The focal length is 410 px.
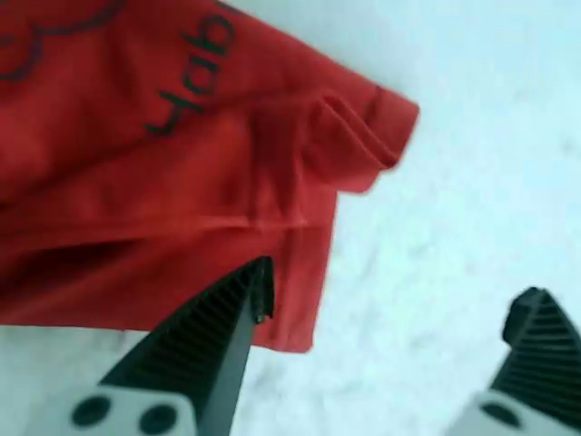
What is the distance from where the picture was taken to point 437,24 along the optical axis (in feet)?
0.544

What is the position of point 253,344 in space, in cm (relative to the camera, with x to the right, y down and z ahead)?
(-2.0, 5.6, 18.1)

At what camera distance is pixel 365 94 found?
0.527ft

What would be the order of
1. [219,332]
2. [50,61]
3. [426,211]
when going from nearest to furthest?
1. [219,332]
2. [50,61]
3. [426,211]

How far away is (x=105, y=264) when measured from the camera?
0.522 feet

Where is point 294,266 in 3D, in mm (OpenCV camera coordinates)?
(-2, 21, 174)

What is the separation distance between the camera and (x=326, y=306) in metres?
0.182

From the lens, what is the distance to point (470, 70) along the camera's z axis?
0.169m

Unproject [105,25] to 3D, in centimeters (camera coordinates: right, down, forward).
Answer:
(-7.1, -7.0, 15.0)

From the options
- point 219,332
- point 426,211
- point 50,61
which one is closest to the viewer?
point 219,332

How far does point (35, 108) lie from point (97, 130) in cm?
2.2

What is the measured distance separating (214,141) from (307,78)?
0.043m

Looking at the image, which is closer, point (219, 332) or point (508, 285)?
point (219, 332)

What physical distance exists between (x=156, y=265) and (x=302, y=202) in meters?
0.064

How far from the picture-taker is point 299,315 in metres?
0.179

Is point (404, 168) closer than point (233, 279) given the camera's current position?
No

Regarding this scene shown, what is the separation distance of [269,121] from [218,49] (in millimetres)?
32

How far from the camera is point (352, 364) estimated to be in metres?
0.188

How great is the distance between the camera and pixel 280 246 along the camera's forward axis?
17.1 centimetres

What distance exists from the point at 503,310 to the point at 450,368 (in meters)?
0.036

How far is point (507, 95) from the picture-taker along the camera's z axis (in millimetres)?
172

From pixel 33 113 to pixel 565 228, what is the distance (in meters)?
0.223

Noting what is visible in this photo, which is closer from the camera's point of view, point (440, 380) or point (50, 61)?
point (50, 61)
